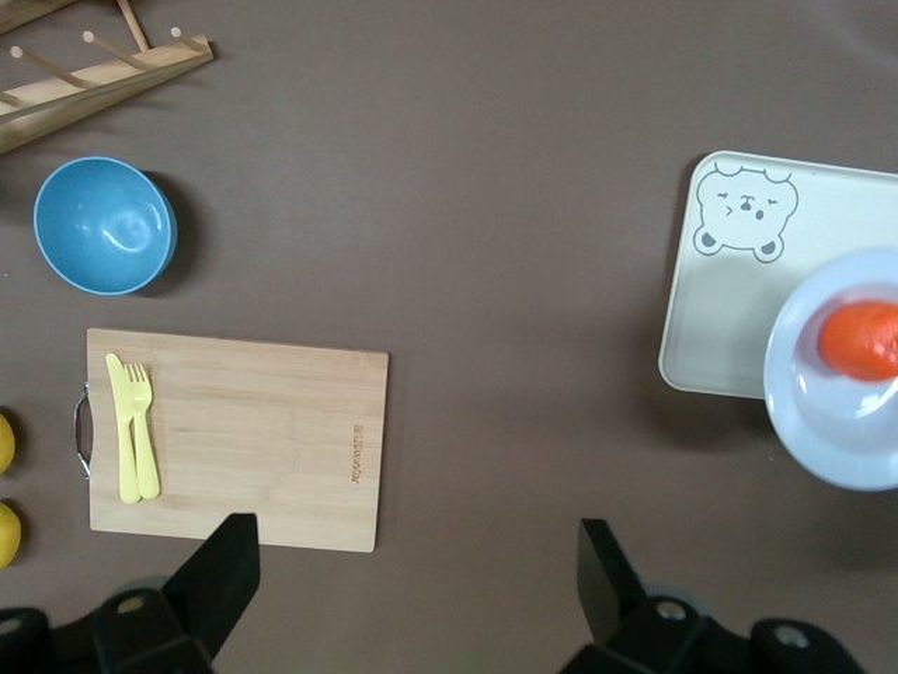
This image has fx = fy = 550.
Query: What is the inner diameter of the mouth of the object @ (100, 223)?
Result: 12 cm.
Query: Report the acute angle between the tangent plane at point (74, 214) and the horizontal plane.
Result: 42°.
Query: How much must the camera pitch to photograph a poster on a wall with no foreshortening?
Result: 82°.
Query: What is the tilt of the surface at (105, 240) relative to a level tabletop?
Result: 16°.
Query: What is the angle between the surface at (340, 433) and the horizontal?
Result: 1°.
